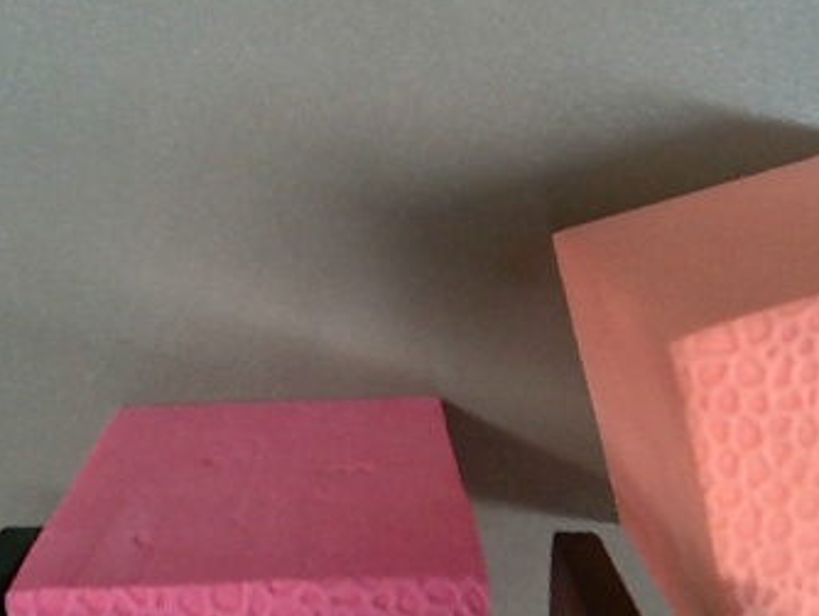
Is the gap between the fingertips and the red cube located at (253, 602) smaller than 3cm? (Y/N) N
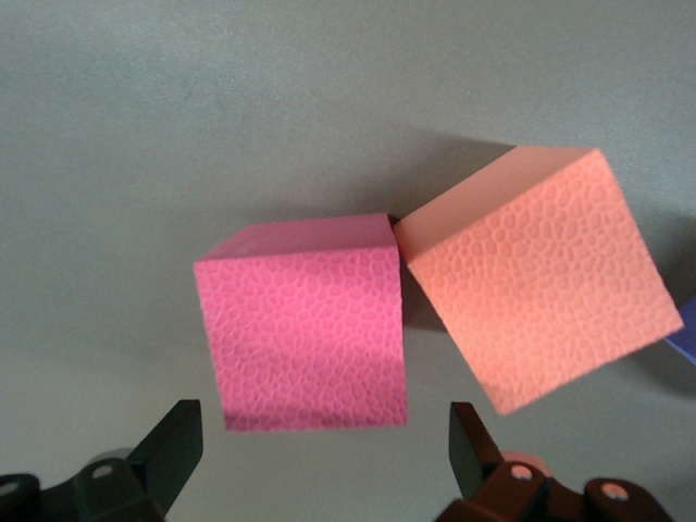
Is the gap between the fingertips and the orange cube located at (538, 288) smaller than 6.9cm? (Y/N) N
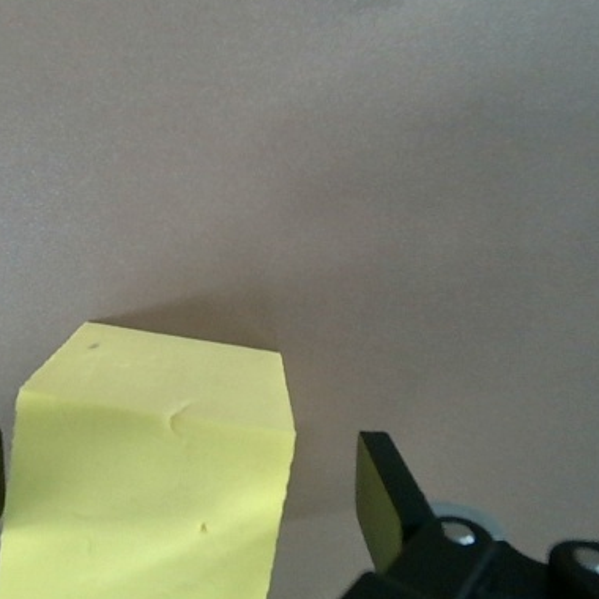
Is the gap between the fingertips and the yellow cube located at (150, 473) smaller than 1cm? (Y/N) N
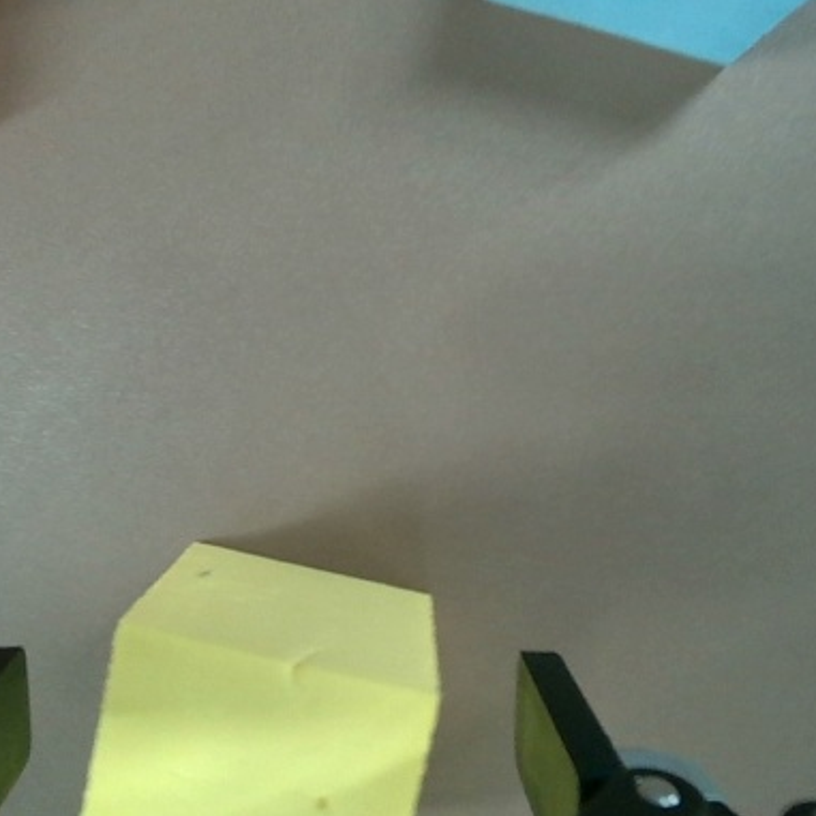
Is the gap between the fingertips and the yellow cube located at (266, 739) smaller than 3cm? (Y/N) Y
